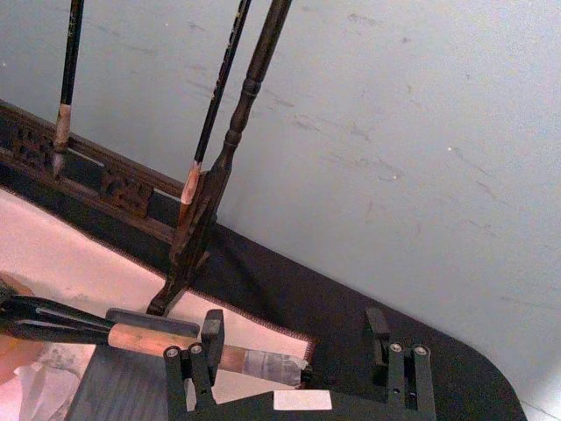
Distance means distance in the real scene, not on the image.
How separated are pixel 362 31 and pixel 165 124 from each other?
0.263 m

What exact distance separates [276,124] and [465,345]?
35.5 centimetres

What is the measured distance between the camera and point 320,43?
1.200 ft

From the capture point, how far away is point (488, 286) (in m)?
0.409

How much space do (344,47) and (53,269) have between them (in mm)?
354

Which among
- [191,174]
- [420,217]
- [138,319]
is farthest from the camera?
[420,217]

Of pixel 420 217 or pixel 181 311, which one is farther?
pixel 420 217

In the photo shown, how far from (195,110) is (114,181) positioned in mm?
165

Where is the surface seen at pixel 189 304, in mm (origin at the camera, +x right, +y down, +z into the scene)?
(-83, 88, 322)

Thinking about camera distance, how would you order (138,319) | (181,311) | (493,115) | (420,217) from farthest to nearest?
(420,217), (493,115), (181,311), (138,319)

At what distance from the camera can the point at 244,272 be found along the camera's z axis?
0.390 m

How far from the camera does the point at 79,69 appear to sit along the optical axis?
1.497 ft

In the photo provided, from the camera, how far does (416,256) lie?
1.379 ft

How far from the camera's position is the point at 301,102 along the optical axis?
393 millimetres

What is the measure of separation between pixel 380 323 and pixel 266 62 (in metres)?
0.188

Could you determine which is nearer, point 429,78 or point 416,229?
point 429,78

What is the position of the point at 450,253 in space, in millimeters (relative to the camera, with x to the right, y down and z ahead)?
(204, 50, 408)

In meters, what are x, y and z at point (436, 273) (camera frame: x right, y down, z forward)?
(0.193, 0.076, 0.421)

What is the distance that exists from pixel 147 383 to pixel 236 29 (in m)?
0.233

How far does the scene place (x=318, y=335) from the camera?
0.347 m

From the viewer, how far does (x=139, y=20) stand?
16.11 inches

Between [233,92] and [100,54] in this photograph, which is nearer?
[233,92]

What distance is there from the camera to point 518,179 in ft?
1.183
